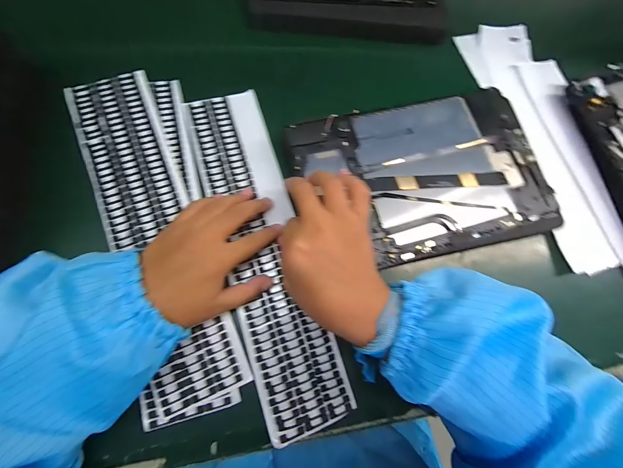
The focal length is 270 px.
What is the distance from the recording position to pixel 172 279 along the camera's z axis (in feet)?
0.620

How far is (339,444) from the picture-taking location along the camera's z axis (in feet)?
0.823

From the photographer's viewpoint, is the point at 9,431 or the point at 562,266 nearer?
the point at 9,431

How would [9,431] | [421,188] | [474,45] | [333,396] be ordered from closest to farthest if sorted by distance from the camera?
[9,431] < [333,396] < [421,188] < [474,45]

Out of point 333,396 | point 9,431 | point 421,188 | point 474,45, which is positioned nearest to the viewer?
point 9,431

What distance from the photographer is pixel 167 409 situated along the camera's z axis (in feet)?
0.681

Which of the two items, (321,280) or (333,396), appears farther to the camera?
(333,396)

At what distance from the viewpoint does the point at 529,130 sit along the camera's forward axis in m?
0.323

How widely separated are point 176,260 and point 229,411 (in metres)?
0.127

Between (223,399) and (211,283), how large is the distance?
0.095m

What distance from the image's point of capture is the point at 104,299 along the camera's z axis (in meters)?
0.175

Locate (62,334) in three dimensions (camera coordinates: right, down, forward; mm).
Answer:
(-141, 57, 154)

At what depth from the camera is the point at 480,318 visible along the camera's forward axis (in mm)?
163

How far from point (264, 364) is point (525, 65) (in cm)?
45.5

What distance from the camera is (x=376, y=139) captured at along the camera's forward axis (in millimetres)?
265

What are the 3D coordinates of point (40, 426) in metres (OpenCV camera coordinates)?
(-0.156, 0.111, 0.156)

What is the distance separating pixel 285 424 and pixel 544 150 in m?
0.398

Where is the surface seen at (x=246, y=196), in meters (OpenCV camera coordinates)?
(-0.059, -0.033, 0.246)

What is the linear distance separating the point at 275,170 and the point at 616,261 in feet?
1.194

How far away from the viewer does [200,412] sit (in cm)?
21.3

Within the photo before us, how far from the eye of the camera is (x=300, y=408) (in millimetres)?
220

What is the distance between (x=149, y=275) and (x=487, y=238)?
285 millimetres

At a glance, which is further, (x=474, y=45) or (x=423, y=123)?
(x=474, y=45)
